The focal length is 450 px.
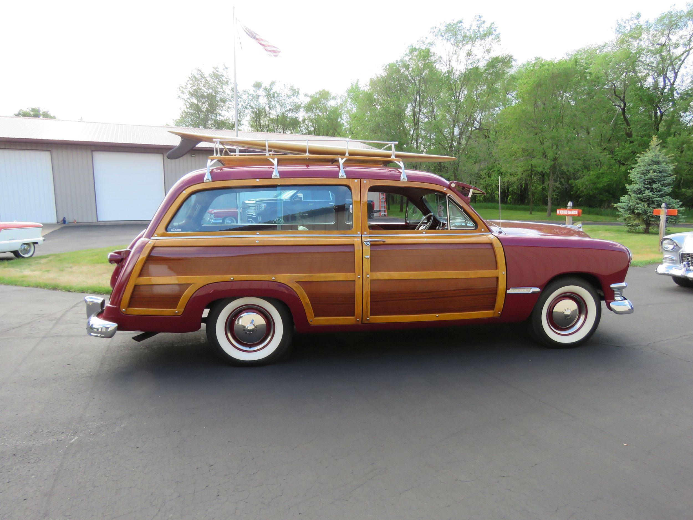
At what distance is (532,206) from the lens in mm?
37281

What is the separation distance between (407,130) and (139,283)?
85.0ft

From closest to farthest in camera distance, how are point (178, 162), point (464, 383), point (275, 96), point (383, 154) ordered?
point (464, 383) → point (383, 154) → point (178, 162) → point (275, 96)

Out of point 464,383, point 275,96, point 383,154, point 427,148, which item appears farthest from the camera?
point 275,96

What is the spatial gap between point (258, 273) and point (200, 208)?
805 millimetres

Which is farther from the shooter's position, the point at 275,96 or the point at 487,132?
the point at 275,96

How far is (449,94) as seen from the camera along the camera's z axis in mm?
27203

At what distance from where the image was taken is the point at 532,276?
4.35 meters

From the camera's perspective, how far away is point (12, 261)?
31.6ft

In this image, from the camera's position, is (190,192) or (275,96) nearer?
(190,192)

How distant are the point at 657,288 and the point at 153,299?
25.8 feet

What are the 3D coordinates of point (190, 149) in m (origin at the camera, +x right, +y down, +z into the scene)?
(-1.75, -1.23, 4.98)

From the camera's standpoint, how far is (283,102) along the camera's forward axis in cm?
5050

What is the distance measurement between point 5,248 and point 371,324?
936 centimetres

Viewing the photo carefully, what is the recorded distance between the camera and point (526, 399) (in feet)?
11.4

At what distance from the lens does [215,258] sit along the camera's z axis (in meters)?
3.91

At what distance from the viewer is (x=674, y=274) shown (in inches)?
285

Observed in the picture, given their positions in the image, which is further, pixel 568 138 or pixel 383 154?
pixel 568 138

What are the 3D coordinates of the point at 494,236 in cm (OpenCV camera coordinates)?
(145, -23, 437)

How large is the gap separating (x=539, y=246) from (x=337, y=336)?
233cm

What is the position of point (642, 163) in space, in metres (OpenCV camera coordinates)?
(11.92, -3.89, 17.95)

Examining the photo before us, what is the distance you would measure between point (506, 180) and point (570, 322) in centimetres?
3332

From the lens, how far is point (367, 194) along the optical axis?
13.8 feet
